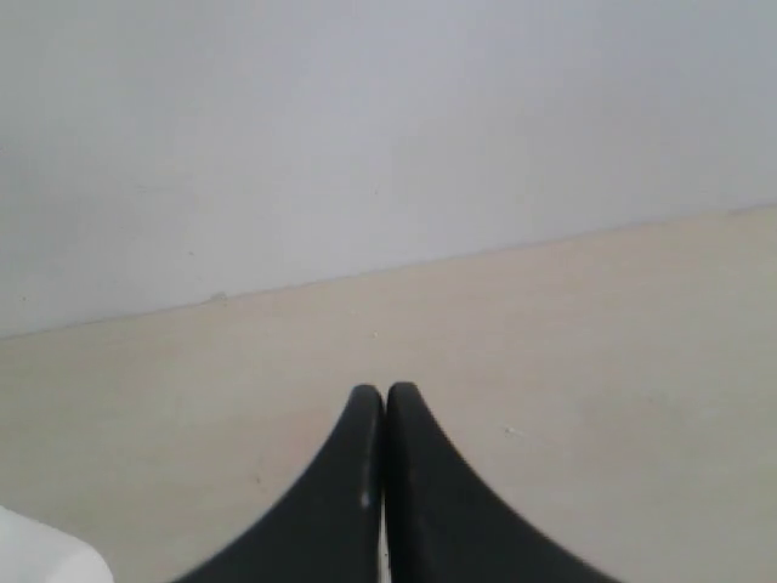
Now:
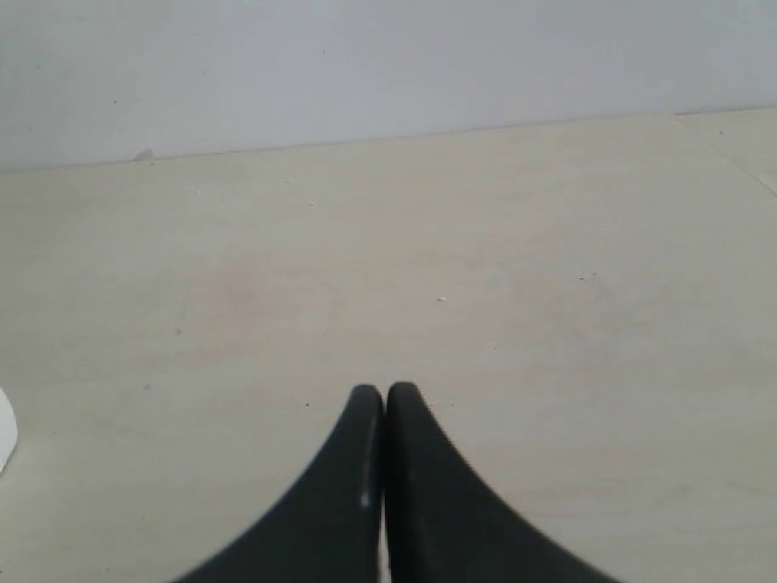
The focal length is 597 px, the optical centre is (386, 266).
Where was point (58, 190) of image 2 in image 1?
[143, 341]
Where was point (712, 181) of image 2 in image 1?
[771, 289]
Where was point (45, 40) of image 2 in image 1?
[130, 211]
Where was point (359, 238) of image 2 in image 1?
[423, 374]
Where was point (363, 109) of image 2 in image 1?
[415, 241]
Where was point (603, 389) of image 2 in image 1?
[688, 535]
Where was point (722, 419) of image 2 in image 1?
out of view
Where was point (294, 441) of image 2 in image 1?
out of view
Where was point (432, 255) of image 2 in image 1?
[496, 389]
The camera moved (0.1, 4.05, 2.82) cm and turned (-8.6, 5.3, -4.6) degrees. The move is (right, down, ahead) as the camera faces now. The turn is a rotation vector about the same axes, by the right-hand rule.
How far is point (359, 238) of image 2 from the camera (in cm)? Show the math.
Same point in image 1: (423, 374)
Lens distortion: small
Corrected for the turn = (423, 374) rotated by (8.6, -5.3, 4.6) degrees = (362, 284)
Shift in y = 284 − 238 = 46 px
Pixels from centre = 284 − 266 = 18 px
Depth = (focal length × move down − pixels from centre × move ahead) / shift = (597 × 4.05 − 18 × 2.82) / 46 = (2417.85 − 50.76) / 46 = 2367.09 / 46 = 51.5 cm
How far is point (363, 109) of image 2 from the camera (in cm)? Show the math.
Same point in image 1: (415, 241)
Lens distortion: small
Corrected for the turn = (415, 241) rotated by (8.6, -5.3, 4.6) degrees = (365, 150)
Shift in y = 150 − 109 = 41 px
Pixels from centre = 150 − 266 = -116 px
Depth = (focal length × move down − pixels from centre × move ahead) / shift = (597 × 4.05 − (-116) × 2.82) / 41 = (2417.85 − (-327.12)) / 41 = 2744.97 / 41 = 67.0 cm
